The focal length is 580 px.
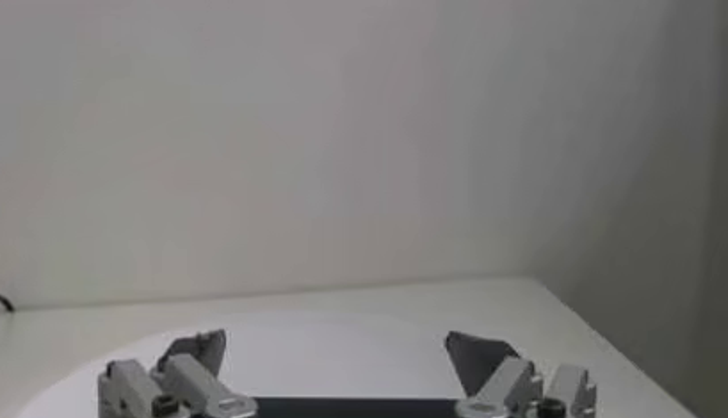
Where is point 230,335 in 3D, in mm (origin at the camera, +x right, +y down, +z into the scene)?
(-117, 110, 502)

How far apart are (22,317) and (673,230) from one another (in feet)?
2.426

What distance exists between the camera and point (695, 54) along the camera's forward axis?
0.646m

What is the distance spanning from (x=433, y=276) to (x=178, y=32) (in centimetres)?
38.5

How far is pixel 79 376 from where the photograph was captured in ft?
1.341

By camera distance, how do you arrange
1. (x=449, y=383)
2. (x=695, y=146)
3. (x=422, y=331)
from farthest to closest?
(x=695, y=146) > (x=422, y=331) > (x=449, y=383)

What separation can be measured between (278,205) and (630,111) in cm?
39.5

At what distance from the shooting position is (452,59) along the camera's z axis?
62.4 cm

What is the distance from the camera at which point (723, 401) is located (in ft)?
2.427

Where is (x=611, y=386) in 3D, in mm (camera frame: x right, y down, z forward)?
(174, 126, 430)

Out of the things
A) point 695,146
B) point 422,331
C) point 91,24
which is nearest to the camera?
point 422,331

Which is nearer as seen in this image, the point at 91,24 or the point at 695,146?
the point at 91,24

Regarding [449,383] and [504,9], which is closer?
[449,383]

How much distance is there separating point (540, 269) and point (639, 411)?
0.961ft

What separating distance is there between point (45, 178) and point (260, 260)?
256 mm

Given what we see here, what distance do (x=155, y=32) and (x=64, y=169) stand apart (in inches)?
7.15

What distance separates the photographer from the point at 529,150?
0.652 metres

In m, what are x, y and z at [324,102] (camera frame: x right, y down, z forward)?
(-0.043, -0.114, 0.622)

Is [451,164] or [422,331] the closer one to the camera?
[422,331]

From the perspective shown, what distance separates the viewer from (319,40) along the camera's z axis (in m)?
0.608

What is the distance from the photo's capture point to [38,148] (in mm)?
608

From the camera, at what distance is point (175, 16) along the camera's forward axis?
1.938 feet

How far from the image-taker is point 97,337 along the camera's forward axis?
562 mm
